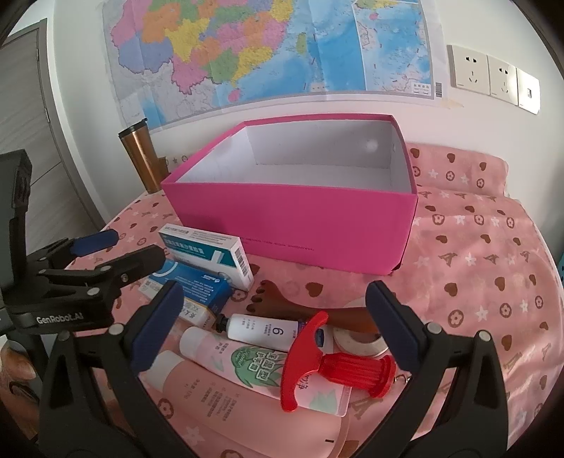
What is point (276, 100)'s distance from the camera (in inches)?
15.41

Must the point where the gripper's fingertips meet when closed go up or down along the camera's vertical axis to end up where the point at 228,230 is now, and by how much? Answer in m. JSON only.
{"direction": "up", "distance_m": 0.025}

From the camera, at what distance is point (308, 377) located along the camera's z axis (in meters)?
0.129

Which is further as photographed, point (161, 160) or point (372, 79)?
point (161, 160)

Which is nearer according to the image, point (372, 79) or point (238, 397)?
point (238, 397)

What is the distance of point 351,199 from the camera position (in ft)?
0.533

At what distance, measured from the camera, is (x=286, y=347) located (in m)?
0.159

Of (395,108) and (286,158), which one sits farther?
(286,158)

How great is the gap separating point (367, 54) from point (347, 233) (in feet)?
1.066

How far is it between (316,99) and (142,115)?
54.0 centimetres

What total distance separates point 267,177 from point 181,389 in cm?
37.5

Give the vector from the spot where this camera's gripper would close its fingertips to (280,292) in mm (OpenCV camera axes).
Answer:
(6, 35, 80)

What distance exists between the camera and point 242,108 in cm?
42.9

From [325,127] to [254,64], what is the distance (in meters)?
0.197

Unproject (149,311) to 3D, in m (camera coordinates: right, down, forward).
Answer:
(-0.050, 0.036, 0.071)

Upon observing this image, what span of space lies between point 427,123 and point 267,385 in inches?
17.74

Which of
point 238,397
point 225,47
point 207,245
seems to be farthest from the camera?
point 225,47

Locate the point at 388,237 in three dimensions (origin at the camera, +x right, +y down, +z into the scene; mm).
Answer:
(101, 14, 171)

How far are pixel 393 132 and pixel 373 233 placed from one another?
0.212 m

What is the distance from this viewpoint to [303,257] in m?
0.236

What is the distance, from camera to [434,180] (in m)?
0.322

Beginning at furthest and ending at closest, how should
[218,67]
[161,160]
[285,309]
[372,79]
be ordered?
[161,160] → [218,67] → [372,79] → [285,309]

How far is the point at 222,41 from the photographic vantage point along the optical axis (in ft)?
1.090

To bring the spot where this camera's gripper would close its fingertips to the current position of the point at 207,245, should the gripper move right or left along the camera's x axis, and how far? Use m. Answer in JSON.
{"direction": "left", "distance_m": 0.066}

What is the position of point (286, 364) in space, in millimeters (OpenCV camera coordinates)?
(9, 100, 128)

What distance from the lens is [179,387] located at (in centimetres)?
12.3

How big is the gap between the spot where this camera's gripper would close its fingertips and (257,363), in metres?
0.075
